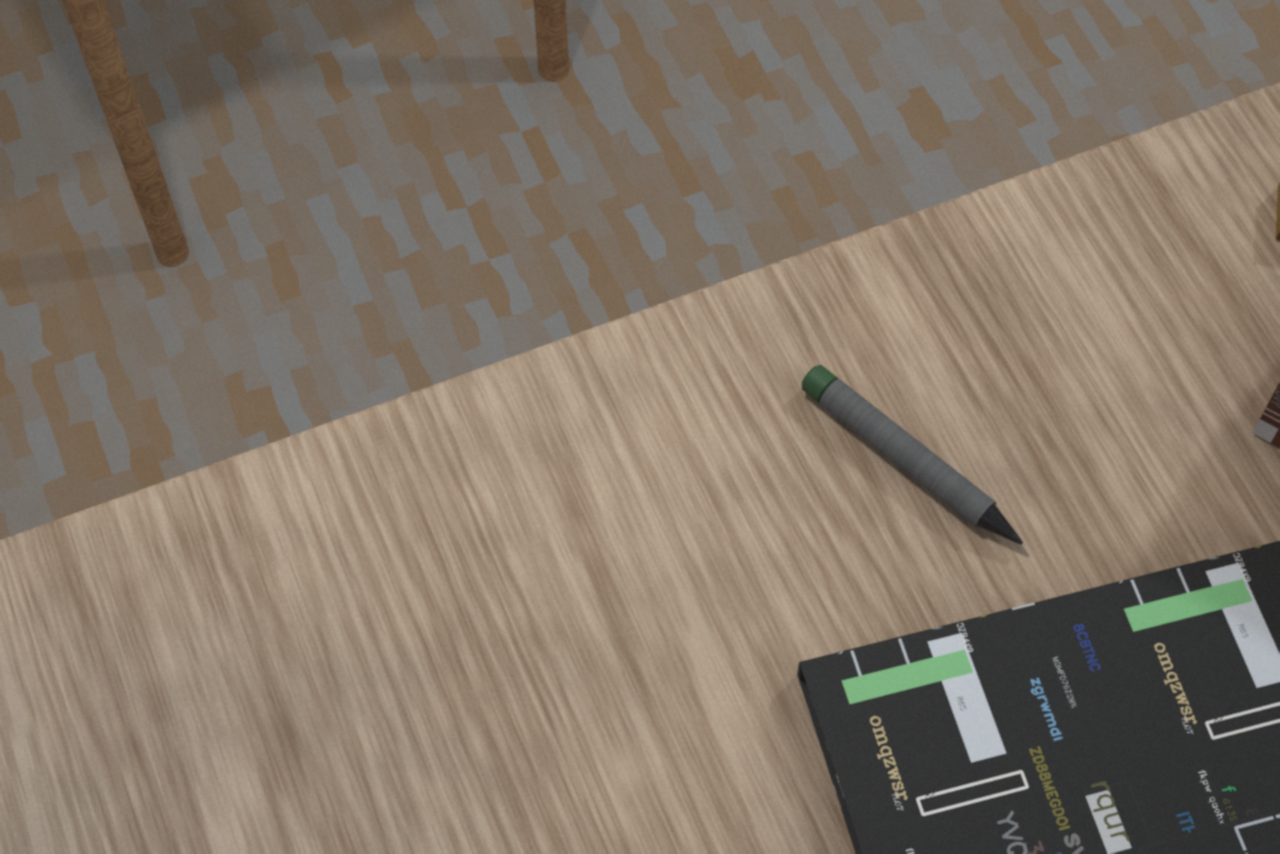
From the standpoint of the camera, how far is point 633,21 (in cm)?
191.9

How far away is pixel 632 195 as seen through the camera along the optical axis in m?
1.82

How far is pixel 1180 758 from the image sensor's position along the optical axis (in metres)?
0.60

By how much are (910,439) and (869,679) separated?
8.3 centimetres

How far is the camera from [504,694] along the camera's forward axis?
2.044 ft

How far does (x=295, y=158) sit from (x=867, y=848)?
4.448ft

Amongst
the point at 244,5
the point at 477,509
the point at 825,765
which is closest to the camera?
the point at 825,765

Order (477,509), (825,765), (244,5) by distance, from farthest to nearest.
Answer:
(244,5), (477,509), (825,765)

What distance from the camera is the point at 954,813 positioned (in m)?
0.59

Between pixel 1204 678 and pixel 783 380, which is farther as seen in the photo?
pixel 783 380

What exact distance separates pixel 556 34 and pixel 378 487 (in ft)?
4.03

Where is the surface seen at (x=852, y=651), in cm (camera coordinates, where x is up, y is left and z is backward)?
(-6.6, -6.3, -61.8)

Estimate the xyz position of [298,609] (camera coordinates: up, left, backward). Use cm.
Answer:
(-5.6, 10.4, -63.6)

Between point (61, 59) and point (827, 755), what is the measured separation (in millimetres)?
1474

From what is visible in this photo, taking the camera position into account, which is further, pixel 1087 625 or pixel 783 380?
pixel 783 380

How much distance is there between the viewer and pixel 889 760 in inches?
23.68

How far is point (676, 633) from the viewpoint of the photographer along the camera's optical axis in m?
0.63

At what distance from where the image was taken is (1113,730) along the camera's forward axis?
1.987ft

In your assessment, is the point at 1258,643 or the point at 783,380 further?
the point at 783,380

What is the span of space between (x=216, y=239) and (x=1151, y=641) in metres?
1.31

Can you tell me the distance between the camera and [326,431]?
666 millimetres

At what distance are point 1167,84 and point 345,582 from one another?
1412 millimetres

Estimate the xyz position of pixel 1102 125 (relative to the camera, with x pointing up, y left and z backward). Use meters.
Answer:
(0.269, -0.412, -1.862)
